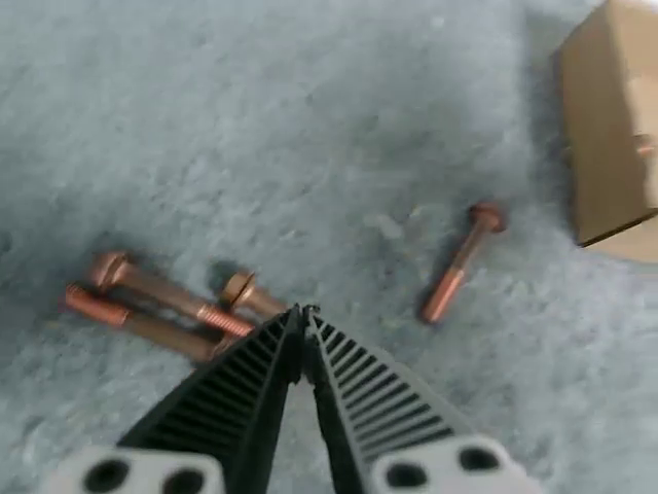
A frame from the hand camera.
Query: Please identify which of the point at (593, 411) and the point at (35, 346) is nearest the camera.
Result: point at (35, 346)
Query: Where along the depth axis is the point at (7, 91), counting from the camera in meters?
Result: 0.211
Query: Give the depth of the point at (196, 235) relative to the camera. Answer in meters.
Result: 0.210
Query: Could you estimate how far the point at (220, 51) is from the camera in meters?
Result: 0.248
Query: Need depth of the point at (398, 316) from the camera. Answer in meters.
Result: 0.221
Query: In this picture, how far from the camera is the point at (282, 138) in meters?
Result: 0.239
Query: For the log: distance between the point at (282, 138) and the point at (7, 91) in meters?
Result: 0.126
